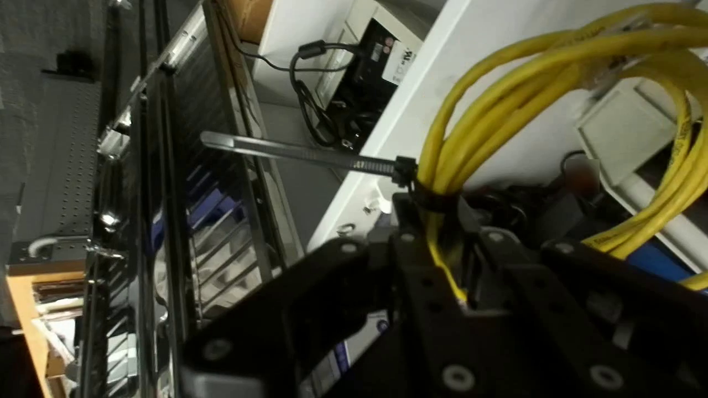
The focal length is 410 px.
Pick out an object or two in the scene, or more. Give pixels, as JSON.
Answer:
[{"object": "black zip tie", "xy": [310, 155]}]

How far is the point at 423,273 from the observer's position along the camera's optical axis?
0.100 meters

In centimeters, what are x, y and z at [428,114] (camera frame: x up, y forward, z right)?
(6.2, 29.5, 5.3)

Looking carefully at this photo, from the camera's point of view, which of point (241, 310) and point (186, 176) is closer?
point (241, 310)

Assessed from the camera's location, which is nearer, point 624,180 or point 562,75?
point 562,75

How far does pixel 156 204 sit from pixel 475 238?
0.550 metres

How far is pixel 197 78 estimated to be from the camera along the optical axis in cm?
66.0

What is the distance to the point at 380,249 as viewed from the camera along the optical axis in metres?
0.129

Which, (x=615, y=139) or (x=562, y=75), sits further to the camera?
(x=615, y=139)

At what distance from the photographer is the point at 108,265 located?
0.661 metres

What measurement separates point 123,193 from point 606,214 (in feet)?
2.365

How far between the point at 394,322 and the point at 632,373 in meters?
0.046

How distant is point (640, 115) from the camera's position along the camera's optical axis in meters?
0.266

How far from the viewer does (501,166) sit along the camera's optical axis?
14.51 inches

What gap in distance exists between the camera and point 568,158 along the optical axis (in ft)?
1.237

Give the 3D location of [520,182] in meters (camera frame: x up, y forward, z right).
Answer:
(0.018, 0.397, 0.162)

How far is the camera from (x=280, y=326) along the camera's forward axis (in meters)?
0.089

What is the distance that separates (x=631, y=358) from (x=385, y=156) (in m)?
0.253
